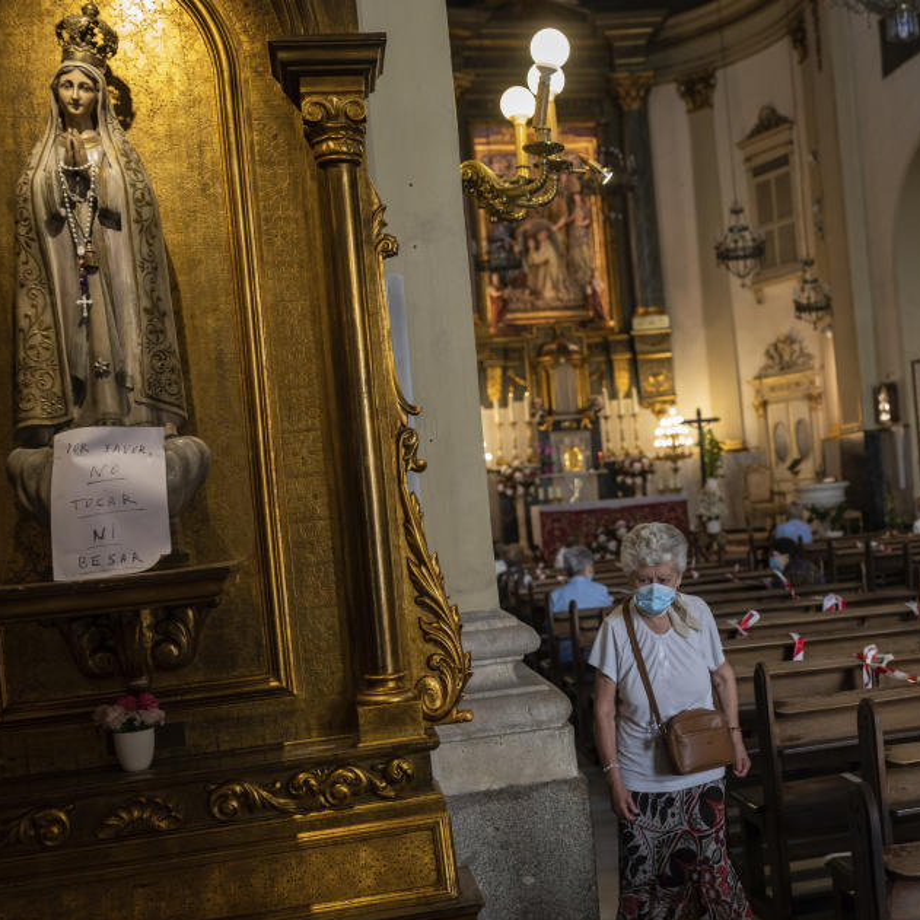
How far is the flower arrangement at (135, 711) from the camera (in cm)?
314.5
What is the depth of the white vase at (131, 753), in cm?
315.4
